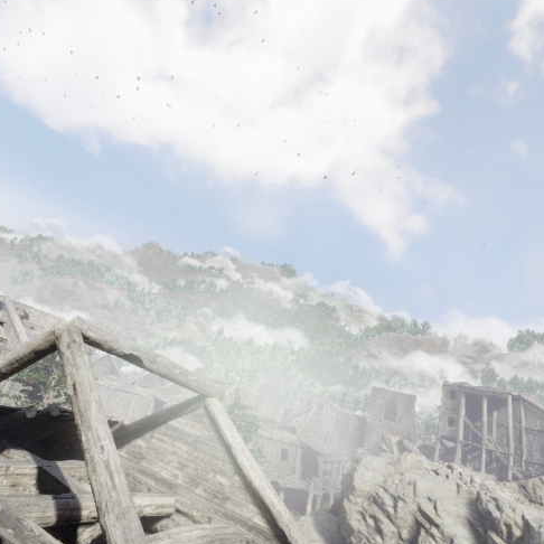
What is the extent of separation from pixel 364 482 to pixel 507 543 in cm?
556

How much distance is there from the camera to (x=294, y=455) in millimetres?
31308

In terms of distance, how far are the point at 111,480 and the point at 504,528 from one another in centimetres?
1450

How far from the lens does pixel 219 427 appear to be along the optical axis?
31.8 feet

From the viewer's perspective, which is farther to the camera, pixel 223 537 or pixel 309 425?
pixel 309 425

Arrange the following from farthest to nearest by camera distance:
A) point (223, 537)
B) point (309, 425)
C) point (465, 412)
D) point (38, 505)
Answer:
1. point (465, 412)
2. point (309, 425)
3. point (223, 537)
4. point (38, 505)

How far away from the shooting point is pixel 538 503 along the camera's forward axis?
17412mm

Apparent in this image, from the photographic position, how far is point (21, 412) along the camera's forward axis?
841 cm

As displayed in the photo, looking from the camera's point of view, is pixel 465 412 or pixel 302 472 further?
pixel 465 412

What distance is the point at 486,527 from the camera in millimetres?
13950

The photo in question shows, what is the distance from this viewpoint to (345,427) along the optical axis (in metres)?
56.6

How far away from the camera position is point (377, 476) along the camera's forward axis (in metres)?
17.4

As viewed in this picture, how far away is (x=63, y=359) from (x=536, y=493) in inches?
838

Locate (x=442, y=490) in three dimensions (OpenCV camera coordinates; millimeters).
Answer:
(7136, 9200, 15923)

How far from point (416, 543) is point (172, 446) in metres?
10.7

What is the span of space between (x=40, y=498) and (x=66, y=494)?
2.02ft

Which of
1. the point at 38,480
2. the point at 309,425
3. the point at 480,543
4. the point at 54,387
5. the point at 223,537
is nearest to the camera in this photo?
the point at 223,537

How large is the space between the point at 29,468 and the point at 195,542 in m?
4.27

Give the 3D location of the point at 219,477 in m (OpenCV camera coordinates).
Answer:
(-1.33, 5.11, 9.18)

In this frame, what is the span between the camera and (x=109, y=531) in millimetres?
4529

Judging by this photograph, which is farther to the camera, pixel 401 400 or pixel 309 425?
pixel 401 400

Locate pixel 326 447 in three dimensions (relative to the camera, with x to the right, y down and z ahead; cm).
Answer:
(495, 1634, 3469)

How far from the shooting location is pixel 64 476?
26.9 ft
